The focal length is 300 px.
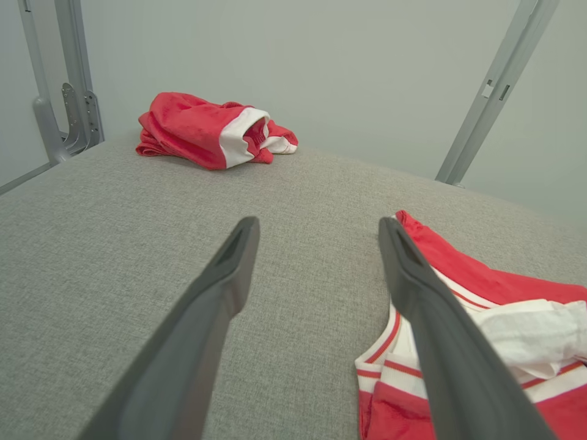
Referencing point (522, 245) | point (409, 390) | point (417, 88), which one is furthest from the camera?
point (417, 88)

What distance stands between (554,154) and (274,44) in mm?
671

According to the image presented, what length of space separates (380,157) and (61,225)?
649 mm

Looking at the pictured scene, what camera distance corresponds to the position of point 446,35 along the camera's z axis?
552 millimetres

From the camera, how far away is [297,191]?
0.334 metres

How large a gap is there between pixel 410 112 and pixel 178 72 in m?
0.535

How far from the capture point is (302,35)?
59.3 centimetres

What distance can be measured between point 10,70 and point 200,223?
610mm

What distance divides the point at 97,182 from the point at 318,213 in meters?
0.220

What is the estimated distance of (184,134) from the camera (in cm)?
32.2

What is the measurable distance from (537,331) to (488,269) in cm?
10.2

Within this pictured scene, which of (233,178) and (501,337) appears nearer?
(501,337)

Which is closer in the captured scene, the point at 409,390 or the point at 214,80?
the point at 409,390

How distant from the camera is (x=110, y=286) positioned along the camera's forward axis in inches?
8.28

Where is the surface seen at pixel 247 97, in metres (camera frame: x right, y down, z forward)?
(-0.106, -0.284, 0.686)

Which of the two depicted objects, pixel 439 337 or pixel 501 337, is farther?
pixel 501 337

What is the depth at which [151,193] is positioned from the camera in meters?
0.293

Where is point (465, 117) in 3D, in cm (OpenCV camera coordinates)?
(38.8, -23.1, 64.1)

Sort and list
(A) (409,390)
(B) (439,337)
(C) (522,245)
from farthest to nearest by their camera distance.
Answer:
(C) (522,245) → (A) (409,390) → (B) (439,337)

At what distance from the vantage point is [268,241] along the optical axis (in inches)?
10.41

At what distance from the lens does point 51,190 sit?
277 millimetres

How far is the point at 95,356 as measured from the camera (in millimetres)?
176

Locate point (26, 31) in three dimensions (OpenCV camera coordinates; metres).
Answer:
(-0.516, -0.364, 0.558)
